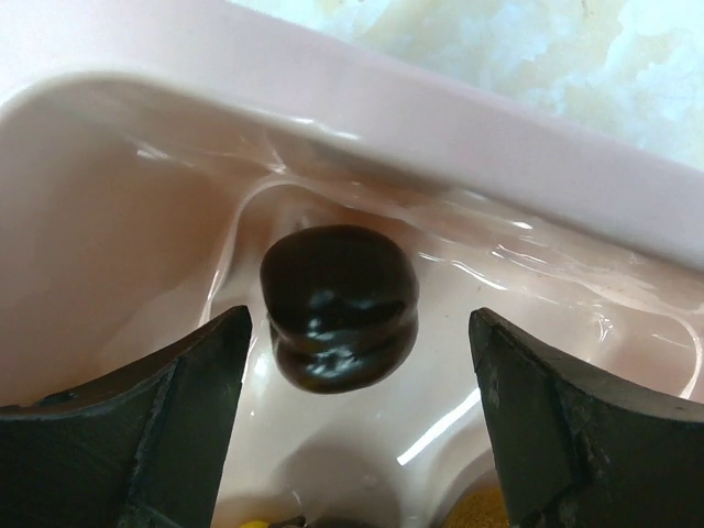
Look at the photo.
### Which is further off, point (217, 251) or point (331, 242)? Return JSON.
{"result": "point (217, 251)"}

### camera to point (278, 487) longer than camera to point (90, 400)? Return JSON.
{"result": true}

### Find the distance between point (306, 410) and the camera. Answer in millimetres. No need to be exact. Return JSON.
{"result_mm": 205}

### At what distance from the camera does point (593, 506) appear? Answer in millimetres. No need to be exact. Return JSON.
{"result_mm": 72}

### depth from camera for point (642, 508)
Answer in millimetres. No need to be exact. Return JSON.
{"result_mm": 62}

